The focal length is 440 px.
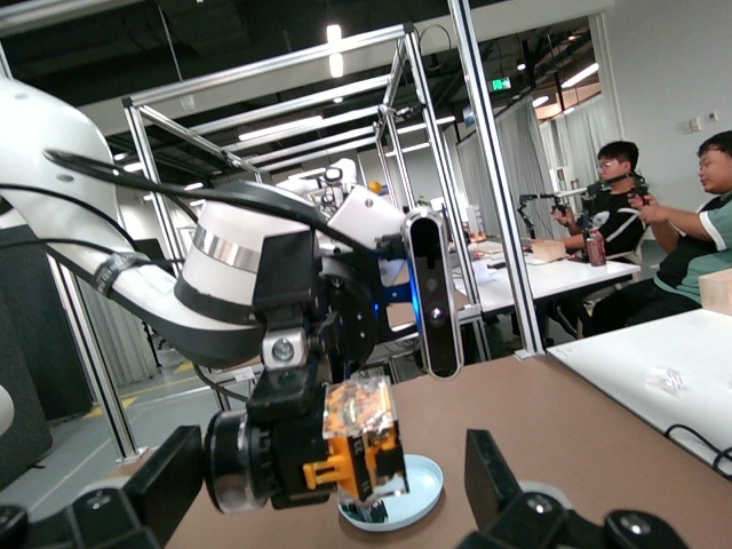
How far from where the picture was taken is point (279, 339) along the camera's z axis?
198 millimetres

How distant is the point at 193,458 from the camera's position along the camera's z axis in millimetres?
142

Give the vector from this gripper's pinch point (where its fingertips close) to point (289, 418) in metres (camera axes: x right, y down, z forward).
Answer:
(-0.019, -0.006, 0.002)

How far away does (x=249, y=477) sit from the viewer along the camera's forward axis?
0.157 m

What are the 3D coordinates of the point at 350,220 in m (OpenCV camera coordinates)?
(-0.013, -0.039, 0.310)

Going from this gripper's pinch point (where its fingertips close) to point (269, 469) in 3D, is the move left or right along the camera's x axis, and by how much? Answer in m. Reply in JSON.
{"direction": "left", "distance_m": 0.025}

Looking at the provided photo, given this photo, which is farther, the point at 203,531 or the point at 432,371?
the point at 203,531

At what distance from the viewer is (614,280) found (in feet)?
6.526

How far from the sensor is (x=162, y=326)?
1.170ft

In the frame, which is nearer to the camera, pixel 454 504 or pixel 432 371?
pixel 432 371

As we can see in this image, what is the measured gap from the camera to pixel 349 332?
29.9 cm

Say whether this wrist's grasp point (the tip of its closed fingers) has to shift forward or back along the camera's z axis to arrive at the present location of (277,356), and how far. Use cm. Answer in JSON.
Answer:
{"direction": "forward", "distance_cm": 3.0}

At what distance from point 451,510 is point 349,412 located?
62.8 centimetres

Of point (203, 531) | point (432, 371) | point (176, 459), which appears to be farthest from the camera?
point (203, 531)

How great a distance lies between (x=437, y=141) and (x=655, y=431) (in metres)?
1.336

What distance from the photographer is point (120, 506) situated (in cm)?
10.5

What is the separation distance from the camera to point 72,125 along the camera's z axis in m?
0.414

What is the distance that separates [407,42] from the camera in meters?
1.806

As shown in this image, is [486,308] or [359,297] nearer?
[359,297]

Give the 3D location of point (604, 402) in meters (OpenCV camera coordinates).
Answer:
(0.480, 0.256, 0.895)

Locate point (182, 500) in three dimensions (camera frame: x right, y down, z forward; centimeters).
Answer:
(-5.7, 6.8, 13.3)

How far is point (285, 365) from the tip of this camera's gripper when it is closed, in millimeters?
43

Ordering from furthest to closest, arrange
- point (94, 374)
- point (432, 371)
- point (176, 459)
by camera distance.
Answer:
point (94, 374)
point (432, 371)
point (176, 459)

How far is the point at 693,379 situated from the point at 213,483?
1.032 meters

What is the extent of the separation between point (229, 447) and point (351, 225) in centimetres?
18.5

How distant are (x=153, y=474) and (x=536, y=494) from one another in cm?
10.0

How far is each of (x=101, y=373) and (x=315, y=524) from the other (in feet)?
2.476
